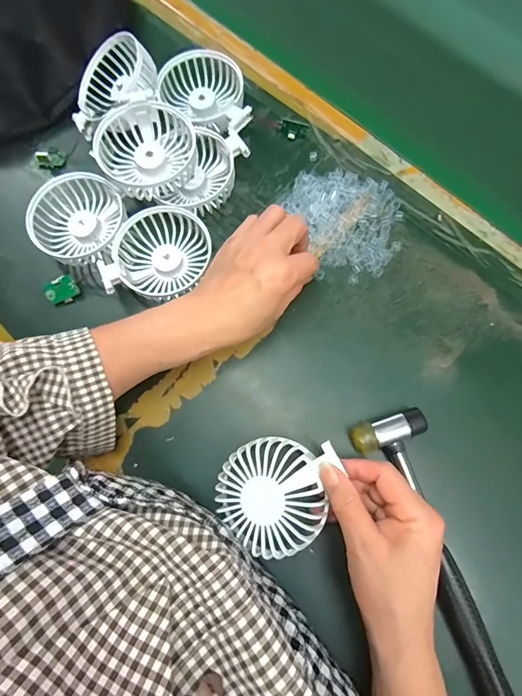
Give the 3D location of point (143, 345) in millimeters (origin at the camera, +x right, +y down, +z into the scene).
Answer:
(-91, -2, 300)

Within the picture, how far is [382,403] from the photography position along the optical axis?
0.345 meters

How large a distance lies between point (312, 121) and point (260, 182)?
0.288 ft

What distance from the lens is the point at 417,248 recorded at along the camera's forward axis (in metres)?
0.375

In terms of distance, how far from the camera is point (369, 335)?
0.360 metres

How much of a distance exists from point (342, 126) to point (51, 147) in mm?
319

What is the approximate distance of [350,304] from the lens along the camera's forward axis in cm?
36.8

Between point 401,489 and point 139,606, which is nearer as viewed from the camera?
point 139,606

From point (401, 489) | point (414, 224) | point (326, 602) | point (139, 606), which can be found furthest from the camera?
point (414, 224)

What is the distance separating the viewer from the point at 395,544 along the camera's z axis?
25.3 cm

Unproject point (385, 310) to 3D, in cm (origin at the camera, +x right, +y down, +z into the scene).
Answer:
(11.8, -3.6, 36.6)

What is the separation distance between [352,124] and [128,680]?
489mm

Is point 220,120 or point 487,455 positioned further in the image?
point 220,120

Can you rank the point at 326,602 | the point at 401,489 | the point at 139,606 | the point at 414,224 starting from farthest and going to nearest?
1. the point at 414,224
2. the point at 326,602
3. the point at 401,489
4. the point at 139,606

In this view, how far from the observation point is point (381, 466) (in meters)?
0.277

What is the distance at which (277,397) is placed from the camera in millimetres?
350

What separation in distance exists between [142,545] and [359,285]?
0.283 metres

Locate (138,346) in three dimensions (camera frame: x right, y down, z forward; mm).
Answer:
(-95, -1, 300)

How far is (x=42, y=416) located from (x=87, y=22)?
422 mm

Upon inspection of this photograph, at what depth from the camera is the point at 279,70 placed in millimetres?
430

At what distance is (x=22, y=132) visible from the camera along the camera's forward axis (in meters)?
0.412

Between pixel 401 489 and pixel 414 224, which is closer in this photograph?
pixel 401 489

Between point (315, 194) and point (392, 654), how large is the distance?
0.369 meters
